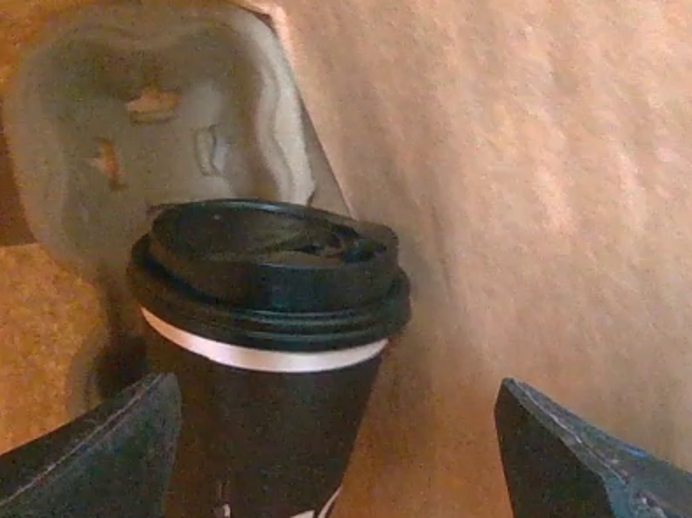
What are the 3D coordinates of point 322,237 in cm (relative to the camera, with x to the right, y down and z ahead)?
(-0.7, -0.6, 20.0)

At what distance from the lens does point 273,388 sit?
176mm

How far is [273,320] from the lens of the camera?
0.560ft

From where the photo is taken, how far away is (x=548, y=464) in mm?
110

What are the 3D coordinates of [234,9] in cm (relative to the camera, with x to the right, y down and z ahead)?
(-3.8, -8.5, 24.2)

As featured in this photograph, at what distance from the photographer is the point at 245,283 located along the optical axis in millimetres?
172

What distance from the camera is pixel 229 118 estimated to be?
247 mm

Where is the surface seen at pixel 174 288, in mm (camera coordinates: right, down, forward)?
(-44, 8, 177)

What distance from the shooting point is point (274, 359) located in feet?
0.566

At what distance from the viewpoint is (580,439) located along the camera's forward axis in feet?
0.336

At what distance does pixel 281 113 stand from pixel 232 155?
0.023 metres

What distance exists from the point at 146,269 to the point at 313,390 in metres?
0.055

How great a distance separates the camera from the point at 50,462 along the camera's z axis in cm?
9.1

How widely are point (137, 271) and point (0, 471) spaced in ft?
0.323

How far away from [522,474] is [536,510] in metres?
0.010

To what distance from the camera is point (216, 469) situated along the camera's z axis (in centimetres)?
18.6
